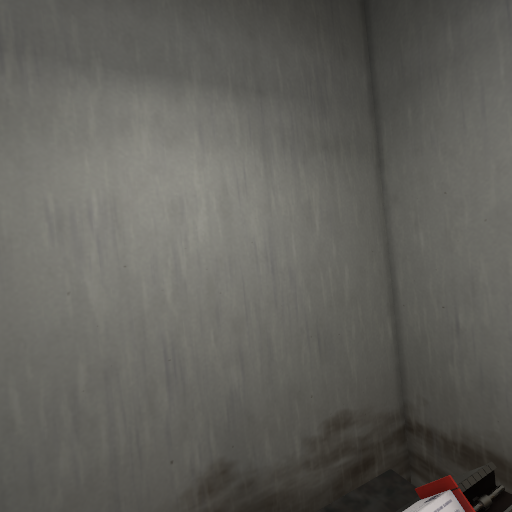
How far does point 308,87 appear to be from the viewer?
1346mm

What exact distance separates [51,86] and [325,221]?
3.628 feet

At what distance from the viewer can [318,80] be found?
4.500 ft

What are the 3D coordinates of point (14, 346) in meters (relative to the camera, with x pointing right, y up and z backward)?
(-0.697, -0.261, -0.863)

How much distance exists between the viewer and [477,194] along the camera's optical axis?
3.721 feet

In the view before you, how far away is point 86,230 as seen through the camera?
3.122ft

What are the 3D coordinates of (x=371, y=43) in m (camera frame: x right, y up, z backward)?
(0.577, 1.061, -1.494)

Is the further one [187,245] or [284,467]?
[284,467]

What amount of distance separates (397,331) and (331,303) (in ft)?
1.46

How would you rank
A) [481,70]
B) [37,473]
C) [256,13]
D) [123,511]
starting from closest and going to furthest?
[37,473] → [123,511] → [481,70] → [256,13]

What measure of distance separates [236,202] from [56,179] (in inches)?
23.44

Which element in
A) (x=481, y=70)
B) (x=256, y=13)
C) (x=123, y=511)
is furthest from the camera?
(x=256, y=13)

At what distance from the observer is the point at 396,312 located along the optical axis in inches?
59.74

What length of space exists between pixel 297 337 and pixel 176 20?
1.31m

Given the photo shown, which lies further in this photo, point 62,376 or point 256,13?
point 256,13

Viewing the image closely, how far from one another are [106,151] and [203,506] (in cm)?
128.7

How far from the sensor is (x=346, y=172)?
142.4cm

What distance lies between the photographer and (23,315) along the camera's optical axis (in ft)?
2.87

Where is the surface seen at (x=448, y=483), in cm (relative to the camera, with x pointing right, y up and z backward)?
(38.9, -46.0, -60.5)

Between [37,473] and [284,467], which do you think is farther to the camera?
[284,467]

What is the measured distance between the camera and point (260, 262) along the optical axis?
1.21 metres

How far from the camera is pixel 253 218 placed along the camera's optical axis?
1.21 metres

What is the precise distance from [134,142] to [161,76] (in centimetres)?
26.9
